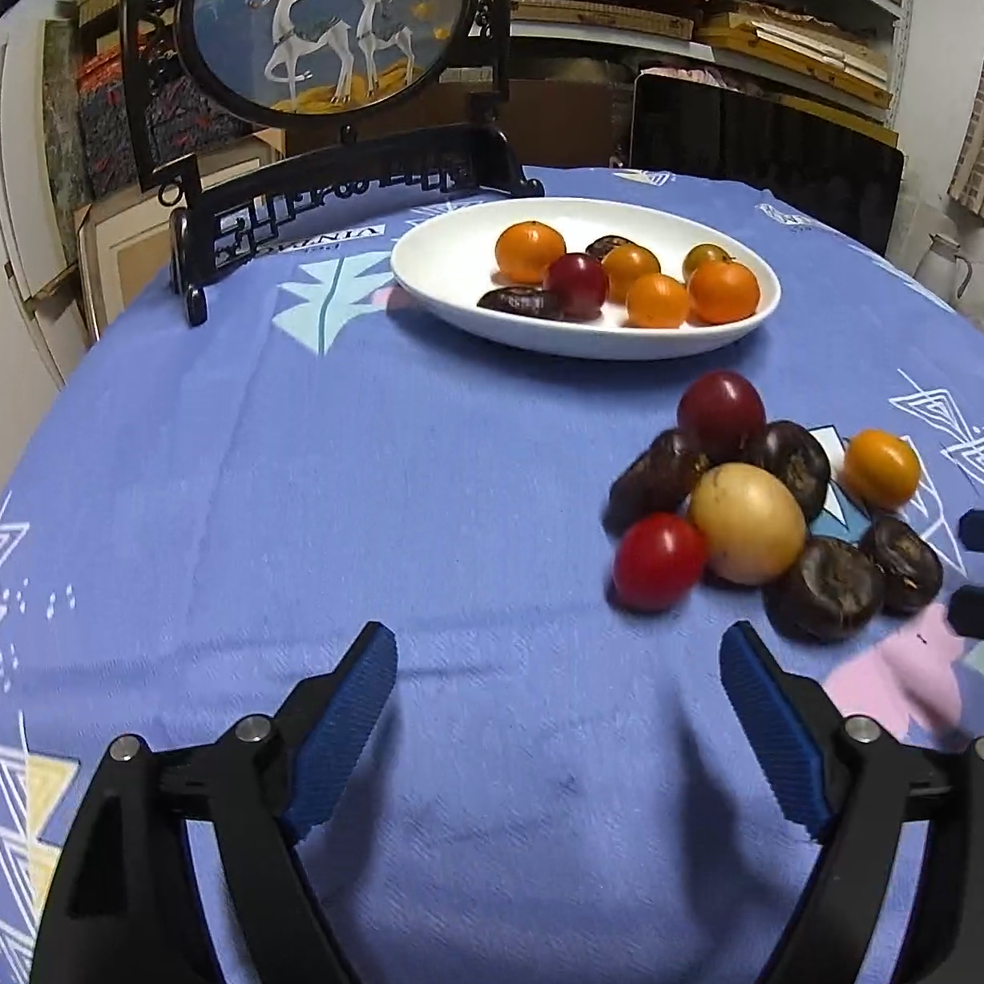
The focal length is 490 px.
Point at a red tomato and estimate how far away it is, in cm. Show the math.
Position in the image: (659, 562)
Endpoints: (621, 603), (690, 524)
Span in pixels = √((690 − 621)² + (603 − 524)²) = 105 px
Actual span ≈ 3.4 cm
Depth = focal length × actual span ÷ span in pixels = 490 × 3.4 ÷ 105 = 15.9 cm
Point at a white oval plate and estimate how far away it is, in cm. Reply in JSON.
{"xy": [441, 261], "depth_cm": 30.8}
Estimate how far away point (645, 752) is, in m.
0.13
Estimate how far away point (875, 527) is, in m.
0.17
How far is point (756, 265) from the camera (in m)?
0.30
